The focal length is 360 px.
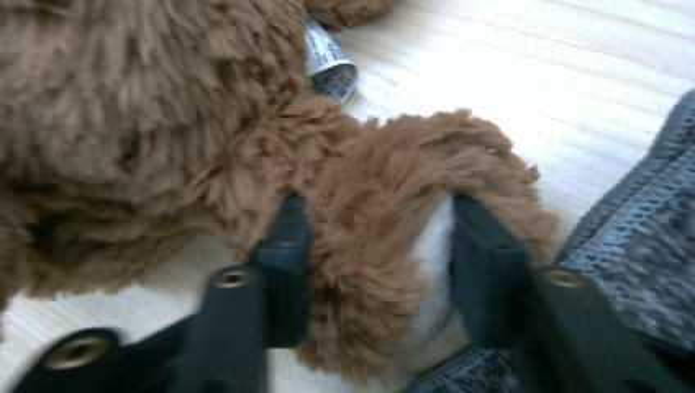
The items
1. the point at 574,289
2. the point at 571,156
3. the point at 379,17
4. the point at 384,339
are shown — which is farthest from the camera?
the point at 379,17

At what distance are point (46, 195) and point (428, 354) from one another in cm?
11.4

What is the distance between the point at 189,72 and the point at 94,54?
19mm

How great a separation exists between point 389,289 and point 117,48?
0.267 ft

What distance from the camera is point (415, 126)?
94 millimetres

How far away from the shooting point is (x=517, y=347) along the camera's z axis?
0.073 m

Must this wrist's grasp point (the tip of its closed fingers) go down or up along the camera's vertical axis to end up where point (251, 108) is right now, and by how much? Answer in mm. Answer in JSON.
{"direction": "up", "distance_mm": 31}

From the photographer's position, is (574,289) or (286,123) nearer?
(574,289)

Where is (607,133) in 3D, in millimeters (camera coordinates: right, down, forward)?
(98, -24, 133)

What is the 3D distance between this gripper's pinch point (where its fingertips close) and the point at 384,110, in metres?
0.057

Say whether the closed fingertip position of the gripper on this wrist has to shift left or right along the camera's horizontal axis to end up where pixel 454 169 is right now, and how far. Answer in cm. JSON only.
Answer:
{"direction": "right", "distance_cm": 1.9}

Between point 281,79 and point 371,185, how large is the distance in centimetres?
4.2

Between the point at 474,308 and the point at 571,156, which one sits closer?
the point at 474,308

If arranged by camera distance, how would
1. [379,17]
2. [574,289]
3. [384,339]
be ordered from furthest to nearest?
[379,17] > [384,339] > [574,289]

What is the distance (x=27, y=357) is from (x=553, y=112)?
0.237 meters

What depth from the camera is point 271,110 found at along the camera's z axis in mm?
103

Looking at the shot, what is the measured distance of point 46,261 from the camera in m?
0.091

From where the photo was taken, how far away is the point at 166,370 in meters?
0.060

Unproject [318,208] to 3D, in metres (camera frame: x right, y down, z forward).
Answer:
(-0.007, 0.003, 0.091)

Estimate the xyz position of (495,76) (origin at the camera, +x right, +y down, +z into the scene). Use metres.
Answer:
(0.061, -0.049, 0.146)

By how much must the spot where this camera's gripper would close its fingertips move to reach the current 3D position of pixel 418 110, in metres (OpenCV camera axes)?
(0.021, -0.042, 0.035)

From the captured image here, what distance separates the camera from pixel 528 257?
72 millimetres

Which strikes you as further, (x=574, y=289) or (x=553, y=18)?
(x=553, y=18)

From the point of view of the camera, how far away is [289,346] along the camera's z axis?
7.9 cm

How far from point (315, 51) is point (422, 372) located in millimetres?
133

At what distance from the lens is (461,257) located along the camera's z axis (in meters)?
0.085

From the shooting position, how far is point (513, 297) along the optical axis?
2.89 inches
